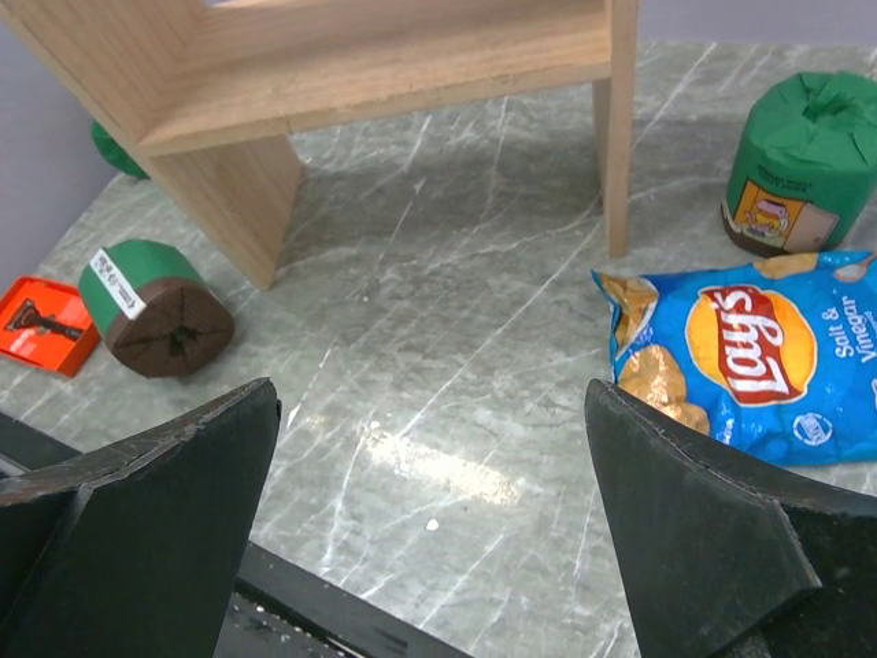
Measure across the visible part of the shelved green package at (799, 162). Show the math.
True size ≈ 14.4 cm
Edge pixels: (799, 74), (799, 251)
Size in the image = 251 − 74 = 177 px
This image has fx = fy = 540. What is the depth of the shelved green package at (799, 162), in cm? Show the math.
Distance from the camera = focal length × true size / size in the image = 540 × 14.4 / 177 = 43.9 cm
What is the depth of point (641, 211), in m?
0.544
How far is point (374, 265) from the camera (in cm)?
59.4
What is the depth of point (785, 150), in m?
0.399
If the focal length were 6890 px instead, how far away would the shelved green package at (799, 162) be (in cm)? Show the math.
Distance from the camera = focal length × true size / size in the image = 6890 × 14.4 / 177 = 560.5 cm
